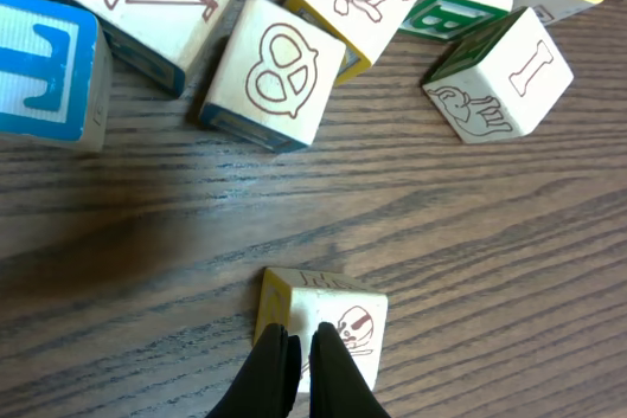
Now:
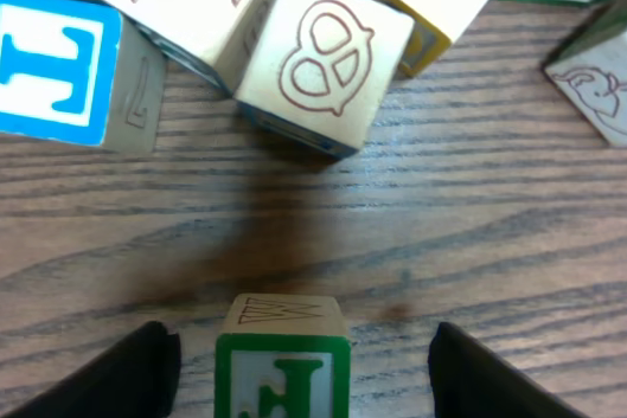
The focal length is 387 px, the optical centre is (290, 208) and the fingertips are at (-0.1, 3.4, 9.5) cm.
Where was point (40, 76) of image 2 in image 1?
[9, 72]
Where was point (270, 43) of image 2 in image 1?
[238, 55]
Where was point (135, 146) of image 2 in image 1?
[94, 142]
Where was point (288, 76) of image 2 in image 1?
[253, 84]
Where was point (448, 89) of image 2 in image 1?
[358, 97]
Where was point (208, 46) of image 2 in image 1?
[182, 54]
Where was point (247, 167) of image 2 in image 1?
[195, 162]
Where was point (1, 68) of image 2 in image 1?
out of view
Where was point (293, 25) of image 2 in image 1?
[256, 42]
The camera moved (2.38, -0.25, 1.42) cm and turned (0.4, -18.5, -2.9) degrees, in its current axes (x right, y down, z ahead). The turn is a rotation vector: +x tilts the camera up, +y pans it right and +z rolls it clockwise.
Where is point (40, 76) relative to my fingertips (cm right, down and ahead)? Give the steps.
Same point in image 1: (9, 72)
Lens distortion: small
Without the rotation = (9, 72) rotated by (-0.4, 18.5, 2.9) degrees = (174, 86)
Parallax in x = 174 - 40 = 134 px
Pixels from centre = 174 - 290 = -116 px
Depth = (focal length × move right - pixels from centre × move ahead) / parallax = (387 × 2.38 - (-116) × 1.42) / 134 = (921.06 - (-164.72)) / 134 = 1085.78 / 134 = 8.1 cm
Right of the camera = (x - centre x) × depth / focal length = (40 - 290) × 8.1 / 387 = -5.2 cm
Down from the camera = (y - centre y) × depth / focal length = (76 - 208) × 8.1 / 387 = -2.8 cm
Offset = (right, down, depth) - fingertips = (-5.2, -2.8, 8.1) - (-0.1, 3.4, 9.5) = (-5.1, -6.2, -1.4) cm
Between the fingers? no
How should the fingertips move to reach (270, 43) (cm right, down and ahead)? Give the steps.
Same point in image 1: (238, 55)
Lens distortion: small
Without the rotation = (238, 55) rotated by (-0.4, 18.5, 2.9) degrees = (372, 57)
Parallax in x = 372 - 270 = 102 px
Pixels from centre = 372 - 290 = 82 px
Depth = (focal length × move right - pixels from centre × move ahead) / parallax = (387 × 2.38 - 82 × 1.42) / 102 = (921.06 - 116.44) / 102 = 804.62 / 102 = 7.9 cm
Right of the camera = (x - centre x) × depth / focal length = (270 - 290) × 7.9 / 387 = -0.4 cm
Down from the camera = (y - centre y) × depth / focal length = (43 - 208) × 7.9 / 387 = -3.4 cm
Offset = (right, down, depth) - fingertips = (-0.4, -3.4, 7.9) - (-0.1, 3.4, 9.5) = (-0.3, -6.8, -1.6) cm
Between the fingers? no
